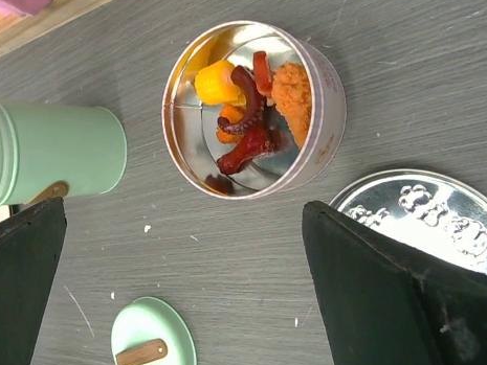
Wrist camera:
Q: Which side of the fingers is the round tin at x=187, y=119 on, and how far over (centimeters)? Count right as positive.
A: 0.2
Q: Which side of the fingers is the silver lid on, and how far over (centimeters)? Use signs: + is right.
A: 17.2
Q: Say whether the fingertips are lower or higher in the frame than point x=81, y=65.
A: lower
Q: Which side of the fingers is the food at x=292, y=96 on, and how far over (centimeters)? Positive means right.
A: 7.9
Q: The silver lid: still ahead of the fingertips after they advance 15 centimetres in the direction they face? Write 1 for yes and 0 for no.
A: 0
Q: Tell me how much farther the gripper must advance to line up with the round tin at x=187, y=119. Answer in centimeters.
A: 18.4
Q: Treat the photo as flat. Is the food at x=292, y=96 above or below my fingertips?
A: above
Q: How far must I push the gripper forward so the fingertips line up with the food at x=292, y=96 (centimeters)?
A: 14.6
